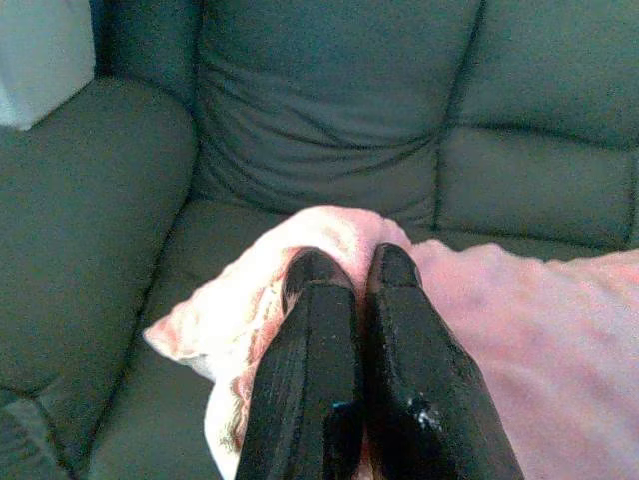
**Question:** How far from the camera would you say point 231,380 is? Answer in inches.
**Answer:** 3.9 inches

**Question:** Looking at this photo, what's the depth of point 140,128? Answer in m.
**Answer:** 0.588 meters

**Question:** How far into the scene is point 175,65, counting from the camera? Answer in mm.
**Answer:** 741 millimeters

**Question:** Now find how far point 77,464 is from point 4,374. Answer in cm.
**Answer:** 11.8 centimeters

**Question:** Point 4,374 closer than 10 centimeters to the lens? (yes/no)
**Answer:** No

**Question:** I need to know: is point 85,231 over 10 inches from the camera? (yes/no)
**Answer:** Yes

